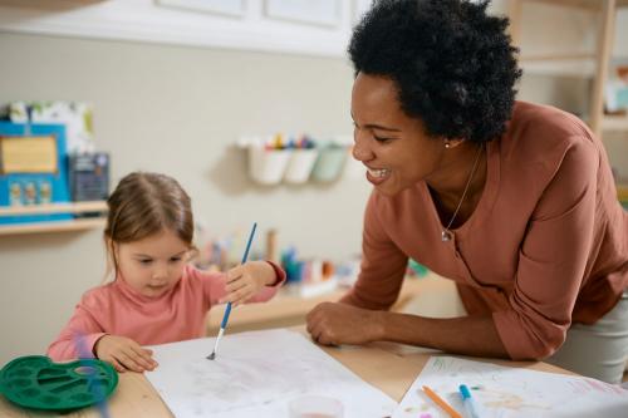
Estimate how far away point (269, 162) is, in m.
2.13
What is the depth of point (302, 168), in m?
2.21
